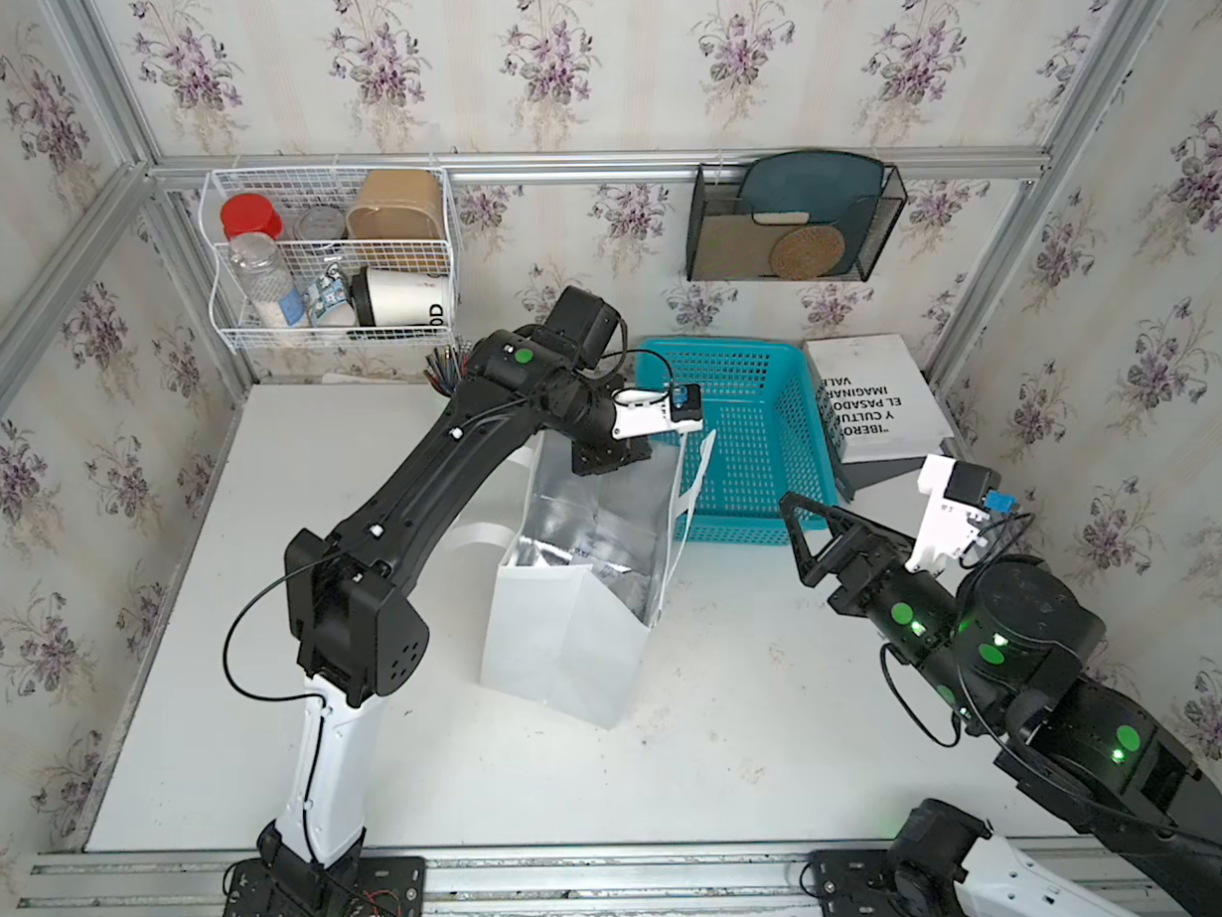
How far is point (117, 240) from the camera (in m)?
0.874
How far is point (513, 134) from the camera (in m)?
0.966
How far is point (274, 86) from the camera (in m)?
0.912
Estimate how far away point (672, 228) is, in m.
1.070
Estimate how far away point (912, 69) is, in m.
0.905
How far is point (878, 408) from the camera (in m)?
1.079
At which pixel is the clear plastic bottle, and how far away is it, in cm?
(263, 283), 93.3 cm
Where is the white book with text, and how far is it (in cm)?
(881, 403), 108.7 cm
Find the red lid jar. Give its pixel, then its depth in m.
(243, 213), 0.940 m
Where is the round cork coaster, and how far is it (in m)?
(798, 252), 0.993 m
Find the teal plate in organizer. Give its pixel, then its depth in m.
(819, 189), 0.945 m
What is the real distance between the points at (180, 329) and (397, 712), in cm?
65.2
